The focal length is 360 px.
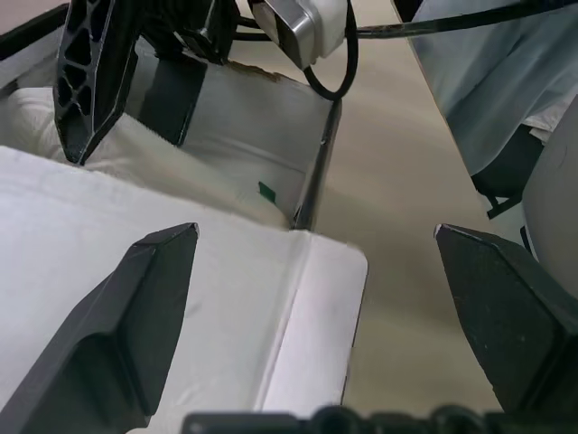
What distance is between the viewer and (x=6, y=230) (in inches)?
4.22

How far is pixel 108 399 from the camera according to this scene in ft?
0.204

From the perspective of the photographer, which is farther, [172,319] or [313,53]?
[313,53]

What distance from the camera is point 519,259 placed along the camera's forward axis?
0.246ft

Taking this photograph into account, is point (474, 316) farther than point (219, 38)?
No

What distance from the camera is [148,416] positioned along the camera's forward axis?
74 millimetres

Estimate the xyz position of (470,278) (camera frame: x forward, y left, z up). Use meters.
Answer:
(0.086, -0.044, -0.015)

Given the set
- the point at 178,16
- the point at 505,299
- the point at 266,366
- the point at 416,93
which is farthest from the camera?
the point at 416,93

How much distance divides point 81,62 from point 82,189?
0.048m

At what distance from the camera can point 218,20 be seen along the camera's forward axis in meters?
0.153

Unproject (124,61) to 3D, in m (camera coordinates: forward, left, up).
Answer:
(0.129, 0.061, 0.058)

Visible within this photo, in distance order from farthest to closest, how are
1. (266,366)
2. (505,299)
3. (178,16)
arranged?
(178,16) → (266,366) → (505,299)

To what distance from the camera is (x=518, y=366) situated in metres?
0.068

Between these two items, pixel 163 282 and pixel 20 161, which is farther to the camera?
pixel 20 161

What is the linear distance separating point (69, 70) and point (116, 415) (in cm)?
11.9

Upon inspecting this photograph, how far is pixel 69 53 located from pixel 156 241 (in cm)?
9.5

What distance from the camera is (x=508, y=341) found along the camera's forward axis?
0.071m

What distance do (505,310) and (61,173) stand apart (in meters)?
0.132

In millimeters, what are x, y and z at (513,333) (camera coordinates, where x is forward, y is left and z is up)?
(70, -44, -23)

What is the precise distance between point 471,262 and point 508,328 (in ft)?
0.061

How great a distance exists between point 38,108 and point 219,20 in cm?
8.2

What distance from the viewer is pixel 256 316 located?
0.110m

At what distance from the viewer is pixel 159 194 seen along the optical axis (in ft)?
0.397
